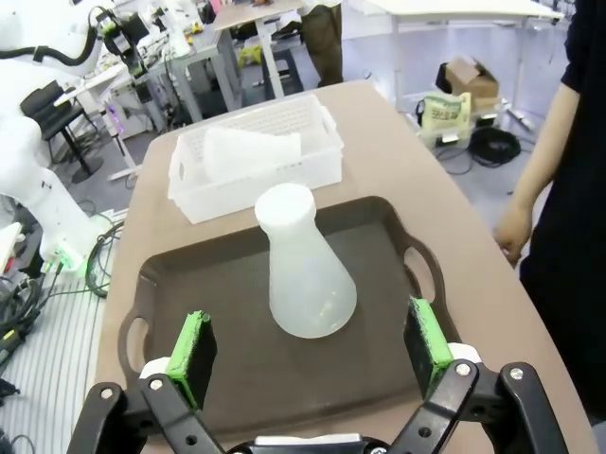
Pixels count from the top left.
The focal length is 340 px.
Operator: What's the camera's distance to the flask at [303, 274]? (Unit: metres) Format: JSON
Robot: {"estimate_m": 0.322}
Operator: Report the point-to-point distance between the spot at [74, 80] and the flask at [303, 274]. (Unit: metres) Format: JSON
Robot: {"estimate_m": 2.498}
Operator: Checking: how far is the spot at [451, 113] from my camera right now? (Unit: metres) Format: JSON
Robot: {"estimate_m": 1.707}
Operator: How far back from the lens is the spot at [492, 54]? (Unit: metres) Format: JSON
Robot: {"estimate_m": 2.861}
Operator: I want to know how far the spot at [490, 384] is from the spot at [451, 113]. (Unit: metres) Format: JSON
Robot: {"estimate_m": 1.935}
